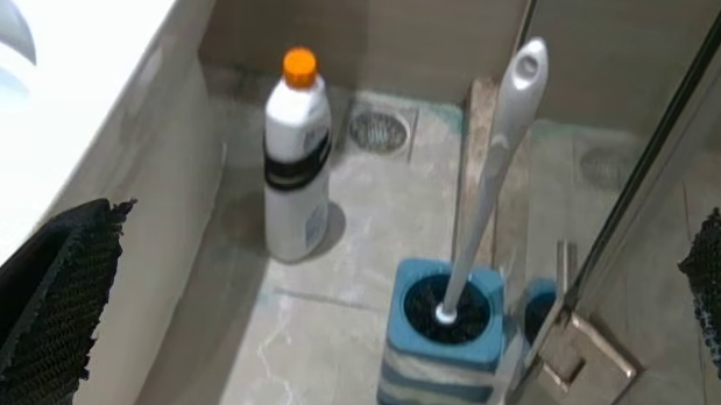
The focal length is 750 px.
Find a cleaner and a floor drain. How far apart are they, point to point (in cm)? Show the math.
Cleaner: pixel (297, 113), depth ≈ 72.1 cm
Floor drain: pixel (380, 130), depth ≈ 103.8 cm
Offset in the image plane ≈ 10.5 cm
Depth offset = 103.8 − 72.1 = 31.7 cm
Distance = √(offset in the image plane² + depth offset²) = √(10.5² + 31.7²) = 33.4 cm
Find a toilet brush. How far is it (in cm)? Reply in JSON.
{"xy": [447, 319], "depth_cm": 66.2}
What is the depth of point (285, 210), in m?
0.82
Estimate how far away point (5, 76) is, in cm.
57.8
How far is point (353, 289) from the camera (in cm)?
88.2
